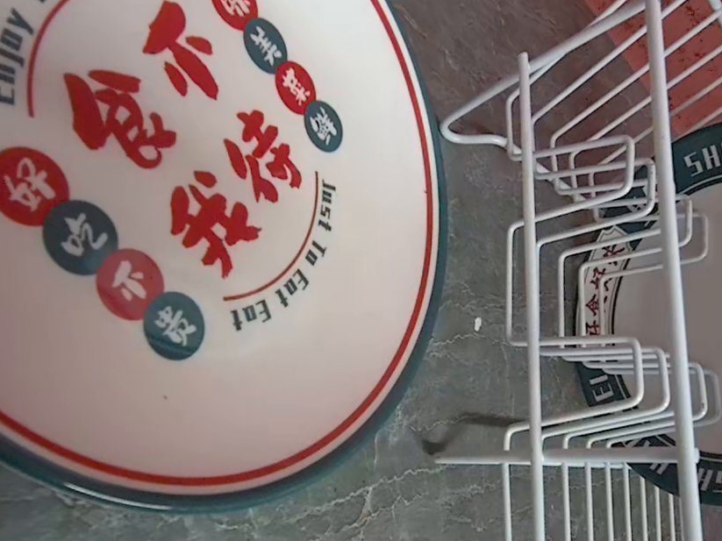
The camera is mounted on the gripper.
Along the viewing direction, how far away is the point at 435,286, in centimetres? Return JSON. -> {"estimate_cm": 23.5}
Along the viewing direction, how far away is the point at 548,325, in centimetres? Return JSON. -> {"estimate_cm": 34.7}
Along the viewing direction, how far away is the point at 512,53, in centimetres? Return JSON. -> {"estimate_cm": 36.5}
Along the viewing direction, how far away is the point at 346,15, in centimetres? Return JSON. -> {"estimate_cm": 23.4}
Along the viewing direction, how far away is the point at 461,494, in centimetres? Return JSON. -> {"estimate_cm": 26.3}
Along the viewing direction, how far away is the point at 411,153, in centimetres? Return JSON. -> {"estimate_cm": 24.6}
